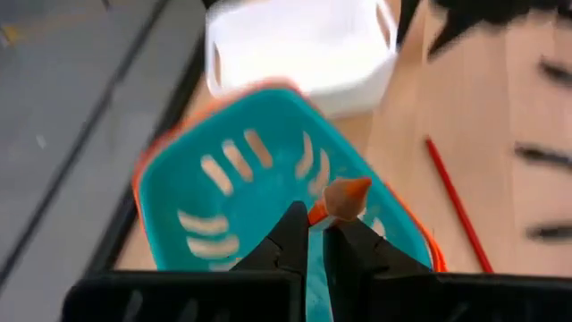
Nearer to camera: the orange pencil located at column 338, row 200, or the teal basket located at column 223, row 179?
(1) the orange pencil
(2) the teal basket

(1)

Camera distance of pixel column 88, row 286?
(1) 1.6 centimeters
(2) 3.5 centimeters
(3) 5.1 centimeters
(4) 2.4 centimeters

(2)

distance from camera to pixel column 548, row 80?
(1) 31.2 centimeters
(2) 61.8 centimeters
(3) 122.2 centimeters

(1)

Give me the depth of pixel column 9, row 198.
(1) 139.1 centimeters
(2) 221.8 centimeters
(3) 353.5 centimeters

(1)

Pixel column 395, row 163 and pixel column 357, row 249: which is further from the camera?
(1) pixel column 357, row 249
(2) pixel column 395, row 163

(2)

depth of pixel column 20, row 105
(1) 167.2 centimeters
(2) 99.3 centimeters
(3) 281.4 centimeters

(1)

